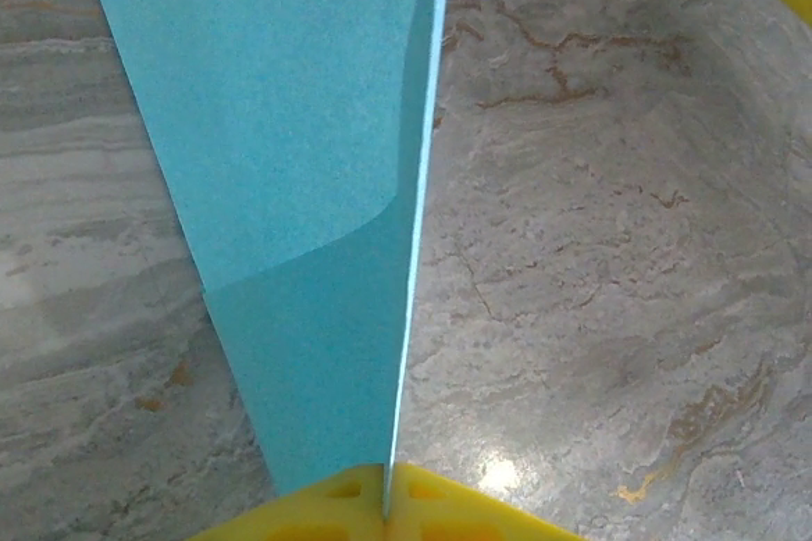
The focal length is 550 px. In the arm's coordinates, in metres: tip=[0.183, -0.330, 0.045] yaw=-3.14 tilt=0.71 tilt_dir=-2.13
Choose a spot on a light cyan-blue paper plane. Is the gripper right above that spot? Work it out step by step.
Light cyan-blue paper plane: pixel (281, 74)
Spot straight below the gripper: (340, 475)
Gap right in the image ≈ -0.016 m
Gap up in the image ≈ 0.081 m
Image right, in the arm's axes = (cos(yaw), sin(yaw)) = (cos(-3.14), sin(-3.14)) = (-1.000, -0.002)
Image up, in the arm's axes = (-sin(yaw), cos(yaw)) = (0.002, -1.000)
Move = gap right · image right + gap up · image up = -0.016 · (-1.000, -0.002) + 0.081 · (0.002, -1.000) = (0.016, -0.081) m
New position = tip + move = (0.183, -0.330) + (0.016, -0.081) = (0.199, -0.411) m
Length of the move = √(0.016² + (-0.081)²) = 0.083 m
Lined up (within 0.02 m)? 0.083 ≥ 0.02, so no
